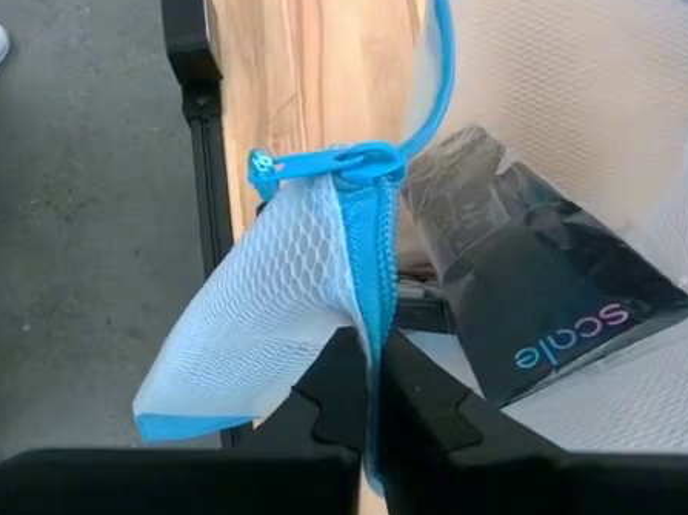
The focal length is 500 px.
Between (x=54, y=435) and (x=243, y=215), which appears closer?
(x=243, y=215)

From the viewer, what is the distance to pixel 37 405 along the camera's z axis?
0.917m

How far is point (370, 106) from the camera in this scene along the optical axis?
13.20 inches

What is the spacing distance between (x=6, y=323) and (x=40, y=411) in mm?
181

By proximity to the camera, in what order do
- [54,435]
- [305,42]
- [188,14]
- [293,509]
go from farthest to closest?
1. [54,435]
2. [305,42]
3. [188,14]
4. [293,509]

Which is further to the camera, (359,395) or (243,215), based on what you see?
(243,215)

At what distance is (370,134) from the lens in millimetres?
333

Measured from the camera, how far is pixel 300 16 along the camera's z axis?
33.6 centimetres

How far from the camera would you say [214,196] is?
0.320 meters

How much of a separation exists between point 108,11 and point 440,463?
119.8cm

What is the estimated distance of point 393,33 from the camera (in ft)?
1.125

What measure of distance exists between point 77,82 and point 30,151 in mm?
170

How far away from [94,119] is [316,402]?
3.549 ft

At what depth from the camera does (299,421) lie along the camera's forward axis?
6.4cm

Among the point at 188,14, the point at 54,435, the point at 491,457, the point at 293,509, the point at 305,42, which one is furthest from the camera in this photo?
the point at 54,435

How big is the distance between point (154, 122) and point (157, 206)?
174 mm

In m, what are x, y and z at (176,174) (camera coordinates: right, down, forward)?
(-0.337, -0.166, 0.984)

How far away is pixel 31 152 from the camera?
96.0 cm

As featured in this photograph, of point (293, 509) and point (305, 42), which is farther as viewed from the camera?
point (305, 42)

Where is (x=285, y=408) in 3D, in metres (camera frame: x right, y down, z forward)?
(-0.008, 0.021, 0.068)

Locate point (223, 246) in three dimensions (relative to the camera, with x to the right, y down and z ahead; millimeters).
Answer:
(-77, -7, 316)

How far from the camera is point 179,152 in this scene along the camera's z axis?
0.988 meters

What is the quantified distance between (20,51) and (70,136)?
20.8 centimetres
